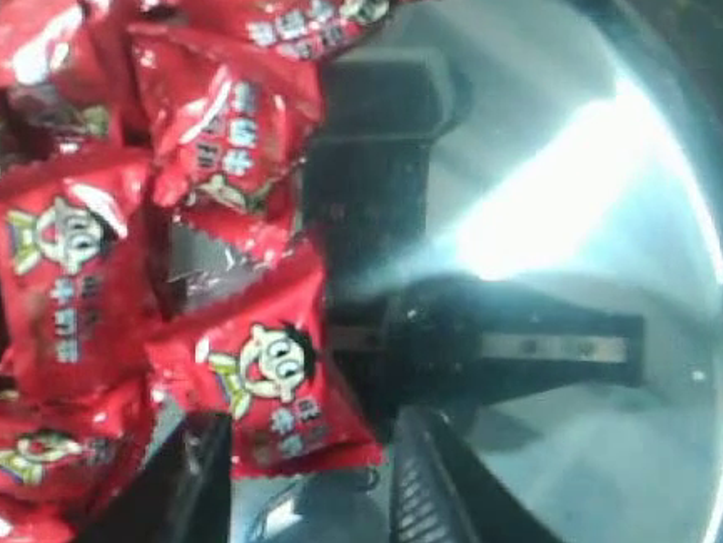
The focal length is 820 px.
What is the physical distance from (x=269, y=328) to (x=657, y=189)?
0.217ft

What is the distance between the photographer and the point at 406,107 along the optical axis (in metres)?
0.13

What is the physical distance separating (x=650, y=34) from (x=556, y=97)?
16 millimetres

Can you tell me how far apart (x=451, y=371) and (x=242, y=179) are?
50 millimetres

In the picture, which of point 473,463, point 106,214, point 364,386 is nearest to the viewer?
point 473,463

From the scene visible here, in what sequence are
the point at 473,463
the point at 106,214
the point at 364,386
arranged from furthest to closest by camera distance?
the point at 364,386, the point at 106,214, the point at 473,463

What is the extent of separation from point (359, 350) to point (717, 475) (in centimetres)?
6.3

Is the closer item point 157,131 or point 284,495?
point 157,131

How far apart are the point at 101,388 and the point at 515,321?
0.225 feet

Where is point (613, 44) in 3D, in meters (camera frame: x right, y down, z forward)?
(0.039, -0.036, 0.131)

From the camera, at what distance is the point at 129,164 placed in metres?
0.12

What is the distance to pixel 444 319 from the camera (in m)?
0.14

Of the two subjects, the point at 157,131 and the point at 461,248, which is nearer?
the point at 157,131

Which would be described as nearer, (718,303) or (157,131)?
(157,131)

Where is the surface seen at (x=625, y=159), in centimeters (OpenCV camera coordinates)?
(4.2, -1.8, 13.5)

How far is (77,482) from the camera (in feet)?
0.41

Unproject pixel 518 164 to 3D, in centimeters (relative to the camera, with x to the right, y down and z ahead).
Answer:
(2.5, -1.7, 13.5)

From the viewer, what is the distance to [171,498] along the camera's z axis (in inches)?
3.48

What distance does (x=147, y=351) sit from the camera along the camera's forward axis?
0.425 ft

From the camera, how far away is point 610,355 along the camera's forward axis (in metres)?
0.14

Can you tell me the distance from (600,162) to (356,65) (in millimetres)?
42

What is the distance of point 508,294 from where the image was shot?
0.456ft

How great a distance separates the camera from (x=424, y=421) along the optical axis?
0.366ft
